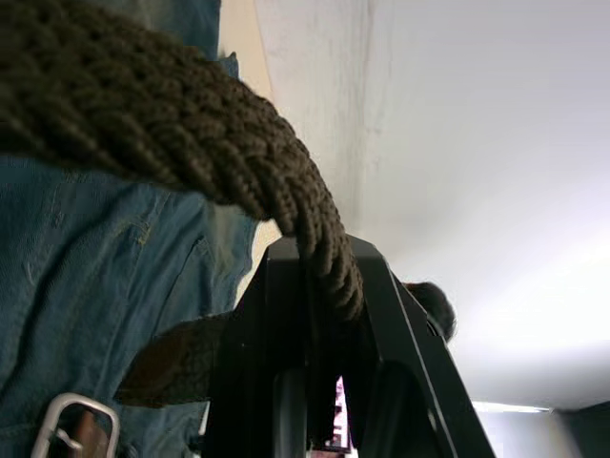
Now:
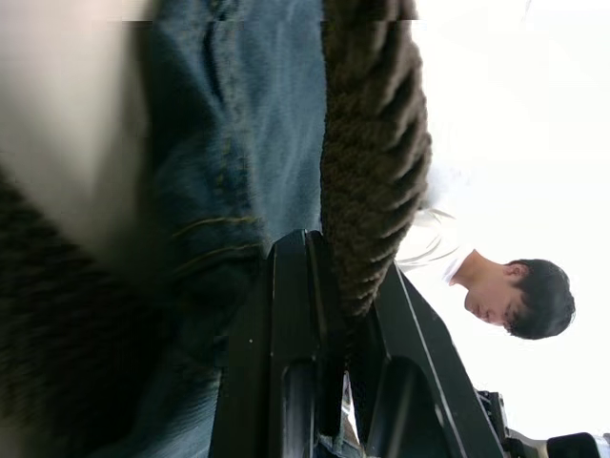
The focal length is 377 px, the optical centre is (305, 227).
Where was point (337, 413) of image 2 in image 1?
on the gripper
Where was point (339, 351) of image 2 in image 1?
on the gripper
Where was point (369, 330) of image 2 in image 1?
on the gripper
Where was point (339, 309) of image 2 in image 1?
on the gripper
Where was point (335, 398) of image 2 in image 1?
on the gripper
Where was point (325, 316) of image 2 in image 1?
on the gripper
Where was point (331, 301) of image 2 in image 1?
on the gripper
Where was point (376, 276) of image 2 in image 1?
on the gripper
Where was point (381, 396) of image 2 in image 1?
on the gripper
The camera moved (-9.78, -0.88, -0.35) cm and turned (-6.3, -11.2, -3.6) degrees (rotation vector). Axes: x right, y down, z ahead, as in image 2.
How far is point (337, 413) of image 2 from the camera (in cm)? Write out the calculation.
In image 1: it moves with the camera, so can't triangulate
Estimated depth: about 6.5 cm
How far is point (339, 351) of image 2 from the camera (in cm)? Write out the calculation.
In image 1: it moves with the camera, so can't triangulate
Estimated depth: about 6.1 cm
